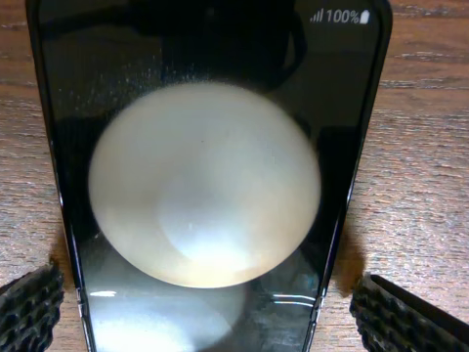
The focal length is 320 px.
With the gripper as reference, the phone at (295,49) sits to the right.
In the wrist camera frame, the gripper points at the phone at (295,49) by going up.
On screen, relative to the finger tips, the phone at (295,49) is higher.
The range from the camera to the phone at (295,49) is 3 inches.
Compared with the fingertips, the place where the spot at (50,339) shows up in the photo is lower.
